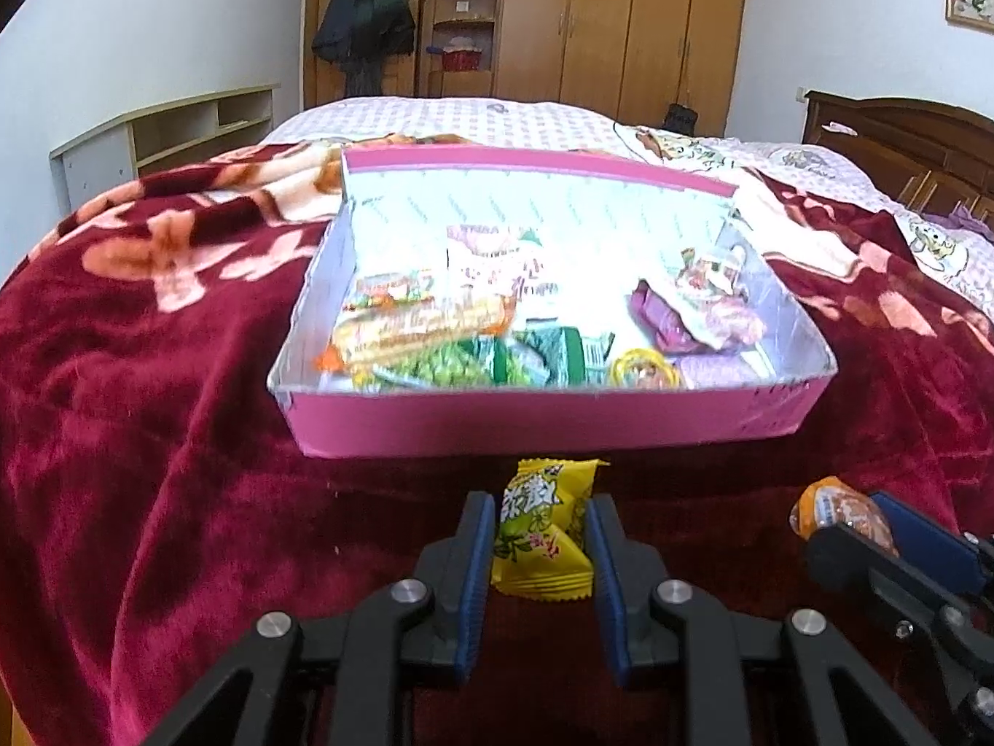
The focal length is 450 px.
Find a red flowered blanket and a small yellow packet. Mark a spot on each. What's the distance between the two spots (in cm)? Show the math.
Red flowered blanket: pixel (194, 286), depth: about 27.5 cm
Small yellow packet: pixel (538, 562), depth: about 11.2 cm
Difference across the image: about 30.2 cm
Depth difference = 27.5 - 11.2 = 16.3 cm
Distance = sqrt(difference across the image^2 + depth difference^2) = sqrt(30.2^2 + 16.3^2) = 34.3 cm
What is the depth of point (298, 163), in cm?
44.0
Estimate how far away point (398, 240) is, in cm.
28.7
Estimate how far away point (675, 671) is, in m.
0.064
